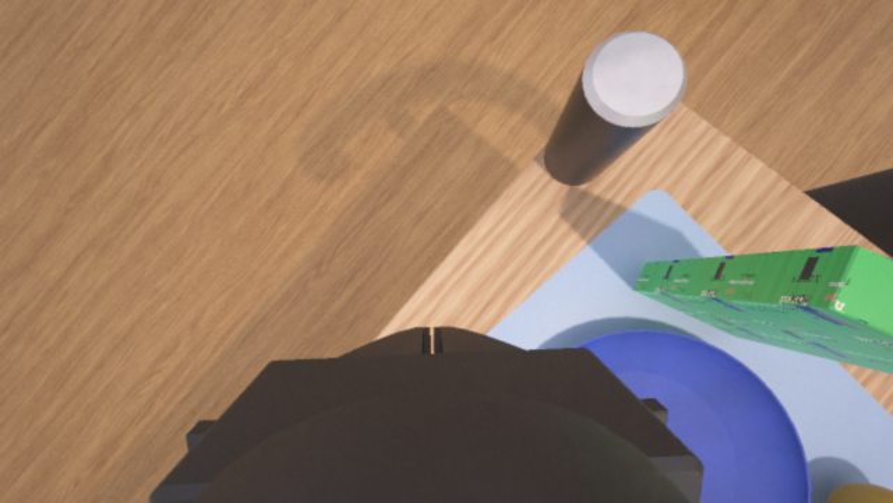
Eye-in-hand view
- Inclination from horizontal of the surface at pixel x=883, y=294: 0°
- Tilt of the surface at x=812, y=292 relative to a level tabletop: 90°
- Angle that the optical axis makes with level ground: 83°
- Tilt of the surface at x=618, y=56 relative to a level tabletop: 0°
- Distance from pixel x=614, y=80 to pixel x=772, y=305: 13.0 centimeters
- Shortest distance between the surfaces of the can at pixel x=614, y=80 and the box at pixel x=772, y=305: 8.3 centimeters
